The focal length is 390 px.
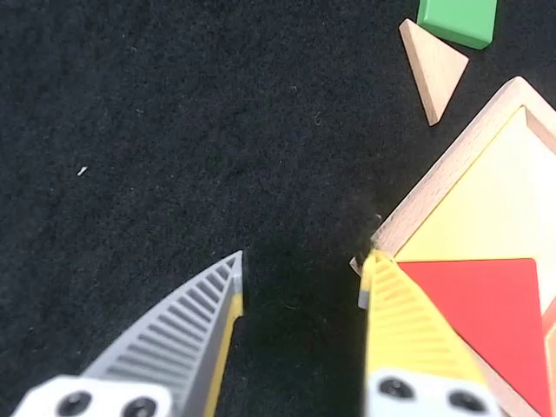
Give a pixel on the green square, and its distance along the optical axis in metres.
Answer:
(457, 16), 0.181 metres

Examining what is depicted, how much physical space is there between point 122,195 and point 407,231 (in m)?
0.116

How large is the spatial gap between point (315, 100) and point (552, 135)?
0.112m

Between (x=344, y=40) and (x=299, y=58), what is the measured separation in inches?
0.92

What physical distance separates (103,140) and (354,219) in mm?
105

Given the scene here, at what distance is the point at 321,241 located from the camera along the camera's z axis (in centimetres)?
16.3

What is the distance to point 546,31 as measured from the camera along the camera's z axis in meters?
0.196

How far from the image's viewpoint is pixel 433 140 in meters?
0.178

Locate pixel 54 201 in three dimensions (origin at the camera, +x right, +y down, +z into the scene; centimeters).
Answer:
(-8.0, -0.1, 14.8)

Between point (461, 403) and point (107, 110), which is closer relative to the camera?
point (461, 403)

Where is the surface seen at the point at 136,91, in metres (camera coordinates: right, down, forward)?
(-0.053, -0.045, 0.159)

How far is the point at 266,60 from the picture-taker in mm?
170

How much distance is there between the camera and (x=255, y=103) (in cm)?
16.6

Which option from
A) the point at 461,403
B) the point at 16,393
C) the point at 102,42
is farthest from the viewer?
the point at 102,42

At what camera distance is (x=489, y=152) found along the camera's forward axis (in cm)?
17.8

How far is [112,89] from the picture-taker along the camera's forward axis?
15.7 centimetres

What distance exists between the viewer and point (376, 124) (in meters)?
0.174

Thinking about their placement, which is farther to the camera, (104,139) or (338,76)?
(338,76)
